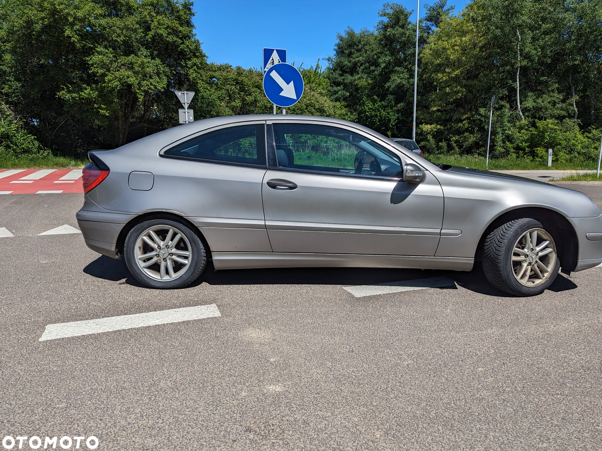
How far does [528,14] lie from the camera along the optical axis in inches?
1035

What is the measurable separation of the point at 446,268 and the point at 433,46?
29691mm

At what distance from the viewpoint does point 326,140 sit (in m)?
4.09

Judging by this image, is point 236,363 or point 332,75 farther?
point 332,75

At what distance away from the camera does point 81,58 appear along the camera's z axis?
20062 mm

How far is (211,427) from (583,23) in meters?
31.7

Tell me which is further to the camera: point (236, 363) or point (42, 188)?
point (42, 188)

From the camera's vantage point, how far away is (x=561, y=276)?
4637 millimetres

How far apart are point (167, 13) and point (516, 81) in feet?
67.5

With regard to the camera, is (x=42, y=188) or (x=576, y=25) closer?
(x=42, y=188)

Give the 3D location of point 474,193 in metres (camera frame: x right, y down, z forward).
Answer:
(1.45, -0.27, 3.84)

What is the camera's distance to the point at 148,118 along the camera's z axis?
25.7 meters

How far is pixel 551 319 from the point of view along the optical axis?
3516 millimetres

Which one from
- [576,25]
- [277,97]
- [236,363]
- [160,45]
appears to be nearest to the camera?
[236,363]

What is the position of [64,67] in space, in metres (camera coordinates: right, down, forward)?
(-10.45, -6.97, 20.25)

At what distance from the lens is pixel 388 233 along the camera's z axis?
3877 mm

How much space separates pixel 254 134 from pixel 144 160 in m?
0.98

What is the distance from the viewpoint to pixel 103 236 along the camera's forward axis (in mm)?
4055

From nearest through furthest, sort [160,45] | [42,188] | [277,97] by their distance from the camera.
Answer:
[277,97]
[42,188]
[160,45]

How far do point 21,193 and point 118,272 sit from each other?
314 inches

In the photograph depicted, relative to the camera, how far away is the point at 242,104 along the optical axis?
27359 millimetres

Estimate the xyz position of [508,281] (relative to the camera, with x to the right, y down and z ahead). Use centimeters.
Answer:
(176, 48, 389)

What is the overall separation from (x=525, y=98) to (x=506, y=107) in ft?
4.68
